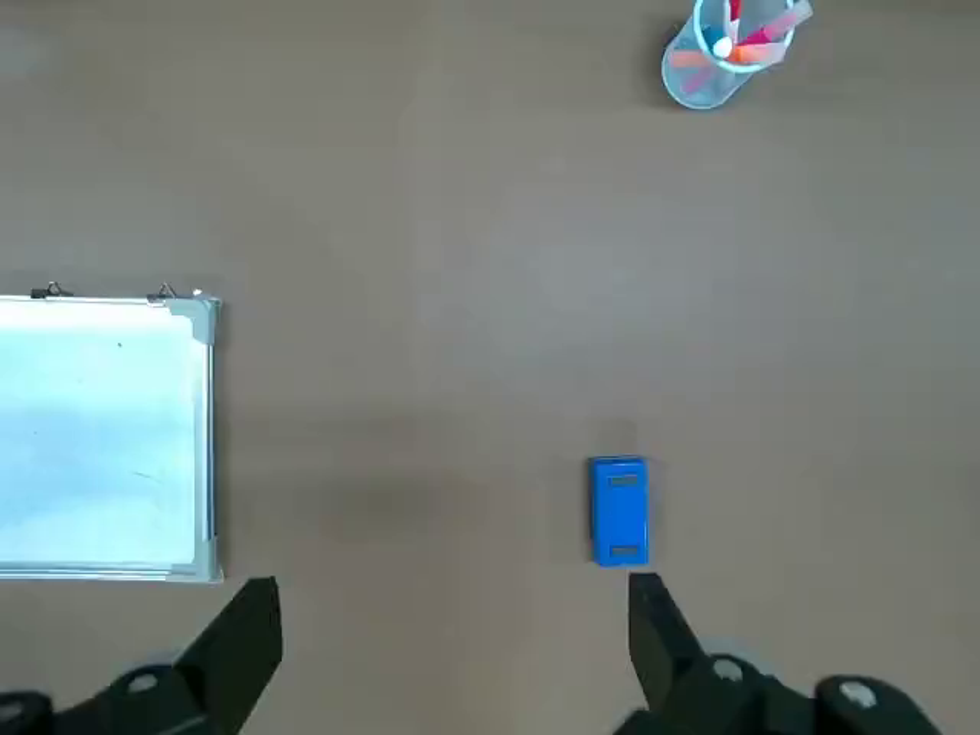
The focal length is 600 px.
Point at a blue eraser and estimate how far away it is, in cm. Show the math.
Pixel: (620, 539)
Edges: (618, 456), (620, 563)
Apparent size = √((620 − 618)² + (563 − 456)²) = 107 px
Physical size ≈ 11.0 cm
Depth = focal length × physical size / apparent size = 600 × 11.0 / 107 = 61.7 cm
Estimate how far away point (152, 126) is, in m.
0.606
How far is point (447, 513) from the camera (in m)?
0.629
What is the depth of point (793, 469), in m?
0.630
